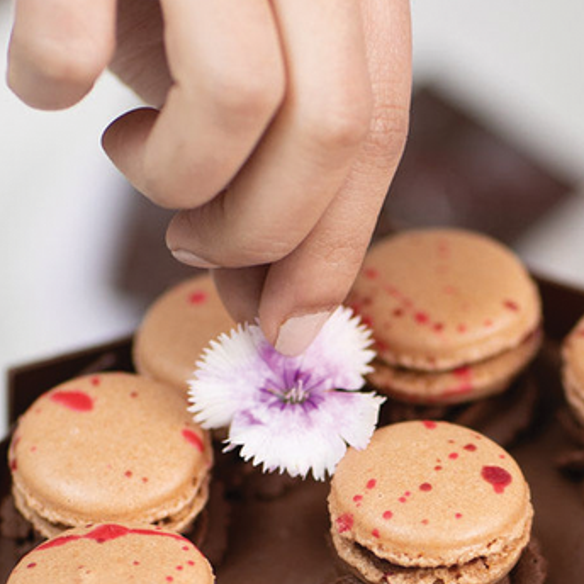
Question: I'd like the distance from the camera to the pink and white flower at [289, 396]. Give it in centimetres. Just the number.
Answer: 55.2

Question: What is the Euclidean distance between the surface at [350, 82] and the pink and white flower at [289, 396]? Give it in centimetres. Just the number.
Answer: 8.4

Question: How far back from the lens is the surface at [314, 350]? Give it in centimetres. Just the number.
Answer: 55.4

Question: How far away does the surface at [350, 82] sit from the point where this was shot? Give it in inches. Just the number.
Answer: 19.2

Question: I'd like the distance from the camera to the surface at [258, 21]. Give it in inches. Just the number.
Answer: 18.9

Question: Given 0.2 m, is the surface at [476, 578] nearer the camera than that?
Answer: No

